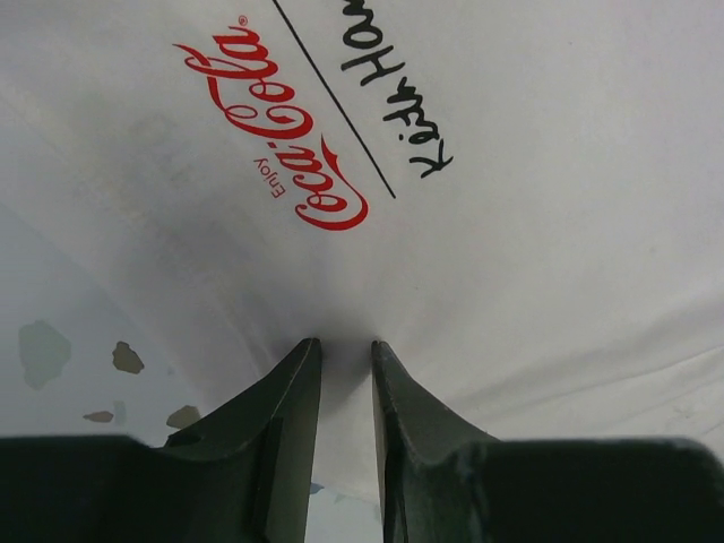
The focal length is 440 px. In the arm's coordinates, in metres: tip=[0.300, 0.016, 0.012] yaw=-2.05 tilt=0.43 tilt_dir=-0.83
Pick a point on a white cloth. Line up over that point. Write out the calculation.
White cloth: at (539, 277)
Going straight down, the gripper lands at: (342, 337)
Error right in the image: about 0.072 m
Error up in the image: about 0.018 m
Image right, in the arm's axes = (cos(yaw), sin(yaw)) = (cos(-2.05), sin(-2.05)) = (-0.461, -0.887)
Image up, in the arm's axes = (-sin(yaw), cos(yaw)) = (0.887, -0.461)
Move = error right * image right + error up * image up = 0.072 * (-0.461, -0.887) + 0.018 * (0.887, -0.461) = (-0.017, -0.072) m
Goal = tip + move = (0.300, 0.016) + (-0.017, -0.072) = (0.283, -0.056) m
Length of the move = sqrt((-0.017)^2 + (-0.072)^2) = 0.074 m
Lined up already (within 0.02 m)? 0.074 >= 0.02, so no
